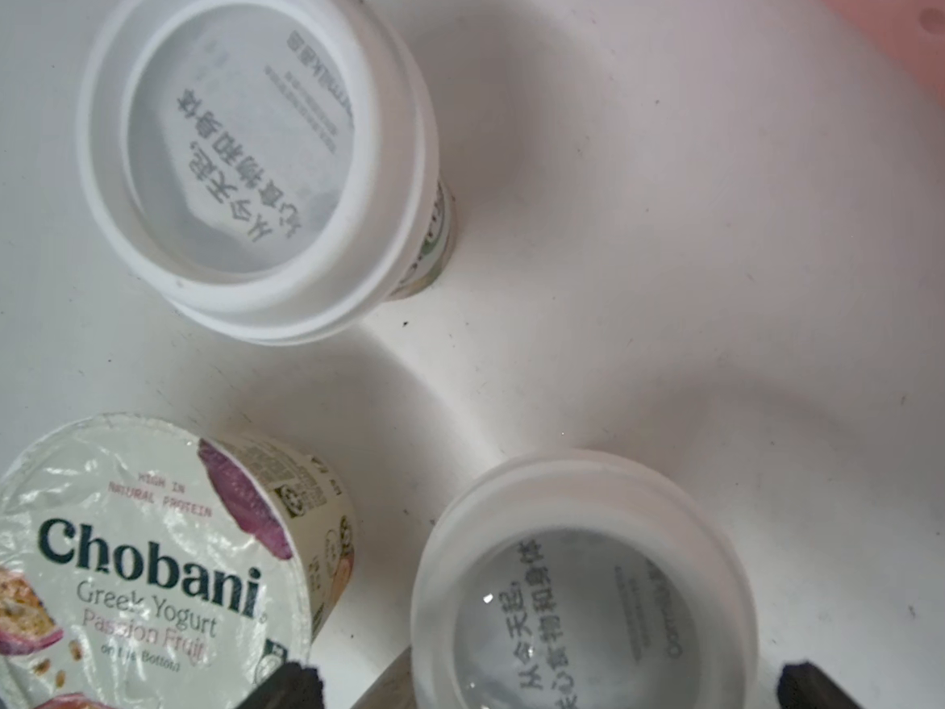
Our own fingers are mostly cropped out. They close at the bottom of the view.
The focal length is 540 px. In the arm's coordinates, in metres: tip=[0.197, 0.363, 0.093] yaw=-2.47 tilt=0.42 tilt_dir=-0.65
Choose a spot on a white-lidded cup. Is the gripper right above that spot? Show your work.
White-lidded cup: pixel (581, 639)
Where the gripper would land: (544, 640)
Gap right in the image ≈ 0.007 m
Gap up in the image ≈ 0.001 m
Image right, in the arm's axes = (cos(yaw), sin(yaw)) = (cos(-2.47), sin(-2.47)) = (-0.783, -0.622)
Image up, in the arm's axes = (-sin(yaw), cos(yaw)) = (0.622, -0.783)
Move = gap right × image right + gap up × image up = 0.007 × (-0.783, -0.622) + 0.001 × (0.622, -0.783) = (-0.005, -0.005) m
New position = tip + move = (0.197, 0.363) + (-0.005, -0.005) = (0.192, 0.358) m
Distance to move = √((-0.005)² + (-0.005)²) = 0.007 m
Lined up (within 0.02 m)? 0.007 < 0.02, so yes
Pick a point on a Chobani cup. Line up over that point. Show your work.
Chobani cup: pixel (134, 598)
Where the gripper would land: (544, 640)
Gap right in the image ≈ -0.109 m
Gap up in the image ≈ -0.004 m
Image right, in the arm's axes = (cos(yaw), sin(yaw)) = (cos(-2.47), sin(-2.47)) = (-0.783, -0.622)
Image up, in the arm's axes = (-sin(yaw), cos(yaw)) = (0.622, -0.783)
Move = gap right × image right + gap up × image up = -0.109 × (-0.783, -0.622) + (-0.004) × (0.622, -0.783) = (0.083, 0.071) m
New position = tip + move = (0.197, 0.363) + (0.083, 0.071) = (0.280, 0.434) m
Distance to move = √(0.083² + 0.071²) = 0.109 m
Lined up before the move (within 0.02 m)? 0.109 ≥ 0.02, so no
